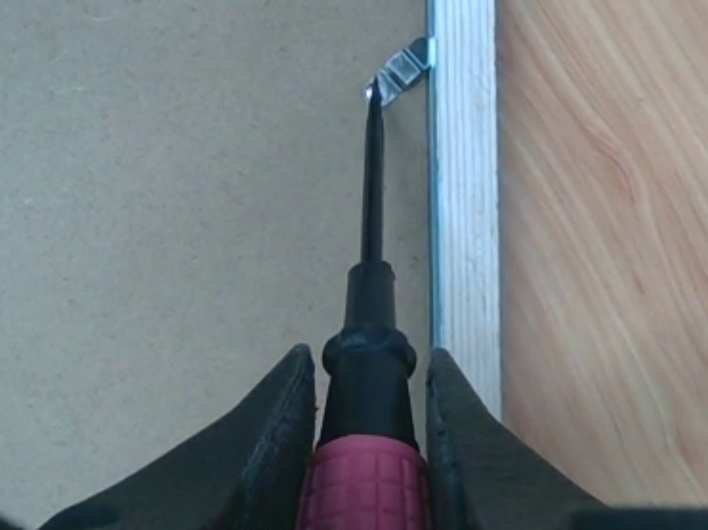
| point 56,142 vs point 424,523 farther | point 56,142 |
| point 607,155 z-depth | 22 centimetres |
| camera proximity point 182,462 vs point 413,447 | point 182,462 |
| point 436,523 observed depth | 11 centimetres |
| range to point 628,178 | 22 centimetres |
